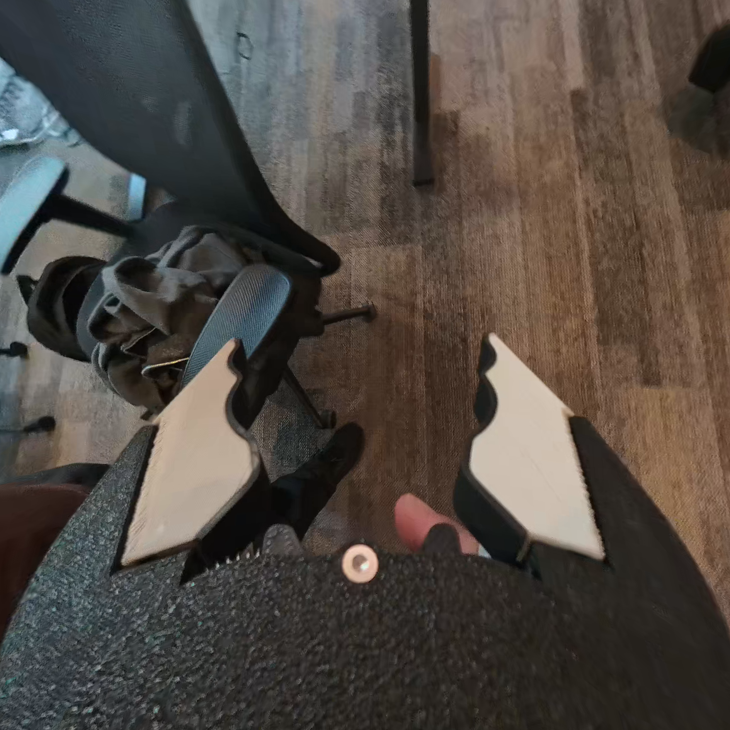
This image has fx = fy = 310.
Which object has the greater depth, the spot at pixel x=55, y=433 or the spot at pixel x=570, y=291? spot at pixel x=55, y=433
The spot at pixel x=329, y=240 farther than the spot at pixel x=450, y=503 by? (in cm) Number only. 22
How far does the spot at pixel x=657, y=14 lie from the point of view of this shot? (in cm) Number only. 103
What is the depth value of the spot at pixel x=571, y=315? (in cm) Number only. 95
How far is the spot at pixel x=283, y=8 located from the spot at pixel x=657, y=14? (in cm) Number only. 143
